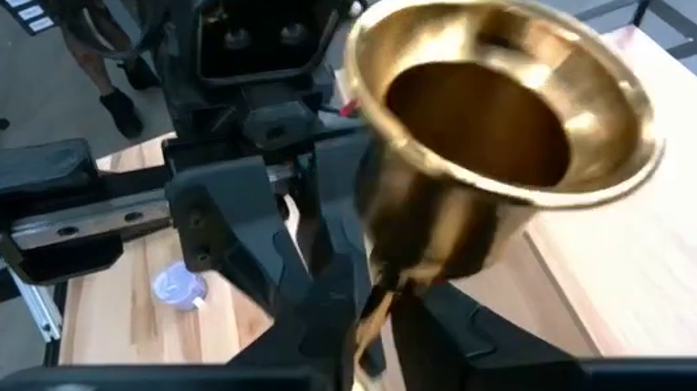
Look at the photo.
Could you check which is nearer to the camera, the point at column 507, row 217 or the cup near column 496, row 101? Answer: the point at column 507, row 217
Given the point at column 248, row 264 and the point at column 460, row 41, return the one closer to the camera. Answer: the point at column 460, row 41
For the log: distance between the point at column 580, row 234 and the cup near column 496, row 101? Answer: 0.265 m
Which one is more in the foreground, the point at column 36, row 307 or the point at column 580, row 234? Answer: the point at column 580, row 234
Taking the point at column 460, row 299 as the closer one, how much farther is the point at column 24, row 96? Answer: 2.244 m
